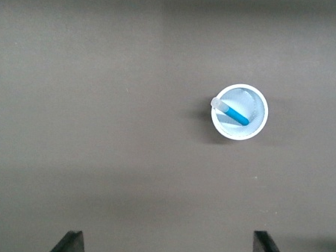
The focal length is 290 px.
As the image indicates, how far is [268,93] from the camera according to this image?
1.798 ft

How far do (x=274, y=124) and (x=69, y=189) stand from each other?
442 mm

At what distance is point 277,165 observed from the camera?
56.1 cm

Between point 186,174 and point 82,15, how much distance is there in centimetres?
37.0

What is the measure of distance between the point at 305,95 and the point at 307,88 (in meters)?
0.014

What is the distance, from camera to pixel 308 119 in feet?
1.789

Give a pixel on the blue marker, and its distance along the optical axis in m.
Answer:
(233, 113), 0.495 m

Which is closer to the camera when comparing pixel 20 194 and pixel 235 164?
pixel 235 164

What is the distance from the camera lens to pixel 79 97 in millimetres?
587

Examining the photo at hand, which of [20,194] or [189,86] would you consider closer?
[189,86]

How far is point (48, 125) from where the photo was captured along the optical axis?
60.1cm

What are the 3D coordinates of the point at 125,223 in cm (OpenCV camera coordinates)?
(-8.9, 20.6, 60.6)

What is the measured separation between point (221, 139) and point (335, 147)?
22.2 centimetres

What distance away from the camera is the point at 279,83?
544mm

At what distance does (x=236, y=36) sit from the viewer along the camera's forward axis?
1.784 feet

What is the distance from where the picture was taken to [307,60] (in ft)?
1.754

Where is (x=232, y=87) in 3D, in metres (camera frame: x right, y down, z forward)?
(0.103, -0.061, 0.460)
